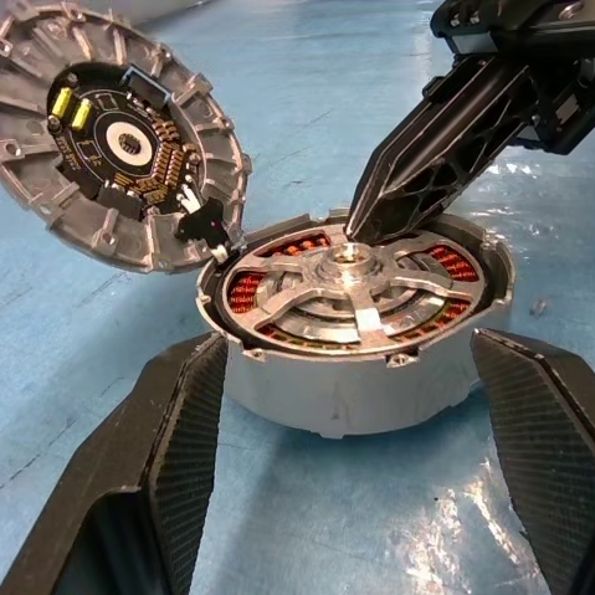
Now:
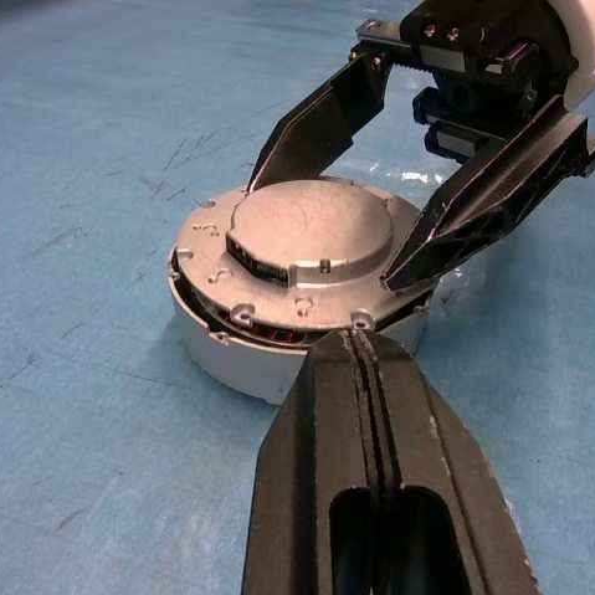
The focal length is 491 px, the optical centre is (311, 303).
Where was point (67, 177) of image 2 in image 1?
hidden
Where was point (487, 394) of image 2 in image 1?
out of view
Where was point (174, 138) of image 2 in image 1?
hidden
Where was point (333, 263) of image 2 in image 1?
moved
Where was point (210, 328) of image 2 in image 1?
moved
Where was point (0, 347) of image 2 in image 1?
[41, 410]
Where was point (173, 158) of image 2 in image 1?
hidden
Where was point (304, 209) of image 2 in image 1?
moved
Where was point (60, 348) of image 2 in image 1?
[98, 407]
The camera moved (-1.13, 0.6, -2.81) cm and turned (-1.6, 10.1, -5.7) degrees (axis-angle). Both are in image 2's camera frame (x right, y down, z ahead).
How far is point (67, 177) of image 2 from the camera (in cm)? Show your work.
Same point in image 1: hidden, so can't triangulate
Estimated depth: about 26.8 cm
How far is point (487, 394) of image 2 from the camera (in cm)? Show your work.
Same point in image 1: out of view, so can't triangulate
Estimated depth: about 17.4 cm
